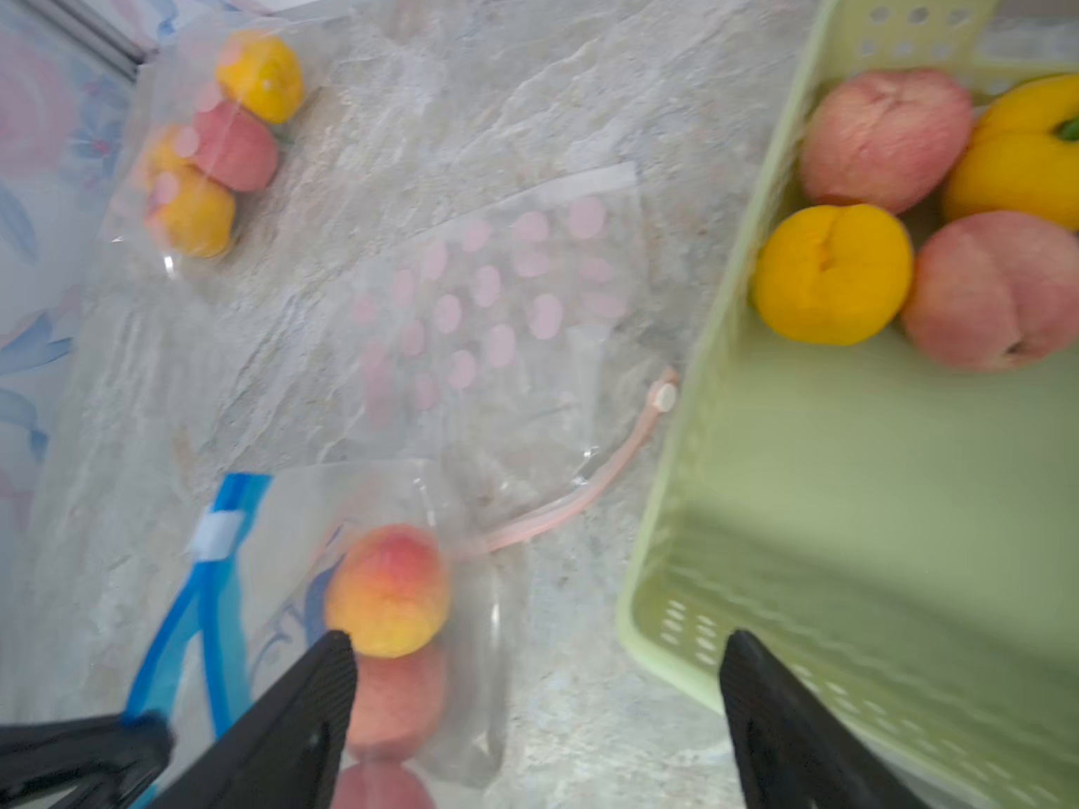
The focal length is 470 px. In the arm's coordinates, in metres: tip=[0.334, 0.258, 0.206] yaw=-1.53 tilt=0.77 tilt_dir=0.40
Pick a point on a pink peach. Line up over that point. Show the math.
Pink peach: at (401, 684)
Going straight down, the gripper lands at: (632, 584)
Offset right in the image ≈ -0.118 m
Offset up in the image ≈ -0.051 m
Image right, in the arm's axes = (cos(yaw), sin(yaw)) = (cos(-1.53), sin(-1.53)) = (0.041, -0.999)
Image up, in the arm's axes = (-sin(yaw), cos(yaw)) = (0.999, 0.041)
Move = offset right × image right + offset up × image up = -0.118 × (0.041, -0.999) + (-0.051) × (0.999, 0.041) = (-0.056, 0.116) m
Goal = tip + move = (0.334, 0.258) + (-0.056, 0.116) = (0.278, 0.374) m
Distance to move = √((-0.056)² + 0.116²) = 0.129 m
Lined up before moving (within 0.02 m)? 0.129 ≥ 0.02, so no
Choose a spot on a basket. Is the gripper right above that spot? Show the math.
Basket: at (974, 542)
Going straight down, the gripper lands at: (632, 584)
Offset right in the image ≈ 0.155 m
Offset up in the image ≈ 0.015 m
Image right, in the arm's axes = (cos(yaw), sin(yaw)) = (cos(-1.53), sin(-1.53)) = (0.041, -0.999)
Image up, in the arm's axes = (-sin(yaw), cos(yaw)) = (0.999, 0.041)
Move = offset right × image right + offset up × image up = 0.155 × (0.041, -0.999) + 0.015 × (0.999, 0.041) = (0.021, -0.154) m
Goal = tip + move = (0.334, 0.258) + (0.021, -0.154) = (0.355, 0.104) m
Distance to move = √(0.021² + (-0.154)²) = 0.155 m
Lined up (within 0.02 m)? 0.155 ≥ 0.02, so no
